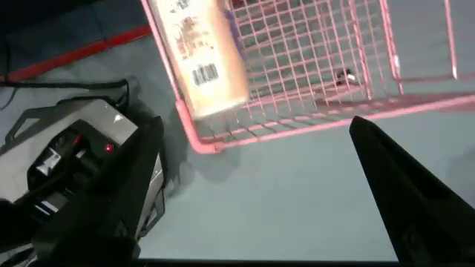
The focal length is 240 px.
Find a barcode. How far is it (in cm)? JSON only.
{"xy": [204, 75], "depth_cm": 28.1}
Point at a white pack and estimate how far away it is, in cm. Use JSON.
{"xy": [199, 44], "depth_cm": 27.5}
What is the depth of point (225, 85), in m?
0.287
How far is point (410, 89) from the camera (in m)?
0.951
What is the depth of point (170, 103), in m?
1.025
